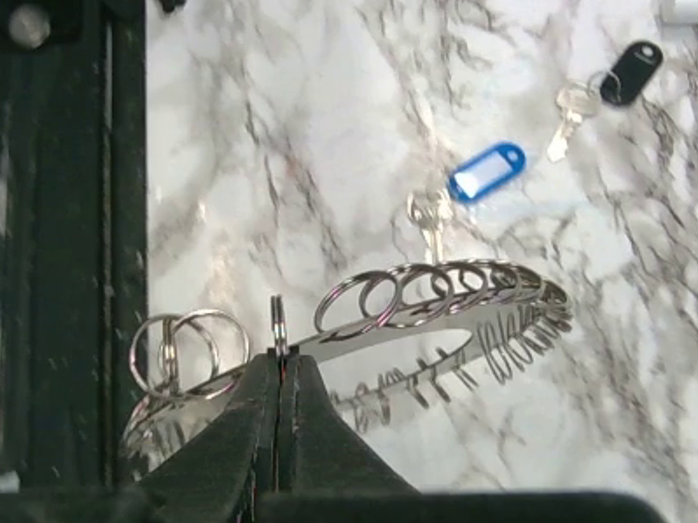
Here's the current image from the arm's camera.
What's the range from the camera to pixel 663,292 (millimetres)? Measured from the camera, pixel 663,292 is 373 mm away.
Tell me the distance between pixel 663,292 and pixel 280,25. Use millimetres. A straight line from pixel 663,292 to pixel 280,25 would be 281 mm long.
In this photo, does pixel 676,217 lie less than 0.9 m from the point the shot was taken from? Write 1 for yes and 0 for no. 1
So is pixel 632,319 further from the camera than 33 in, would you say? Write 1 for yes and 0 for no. 0
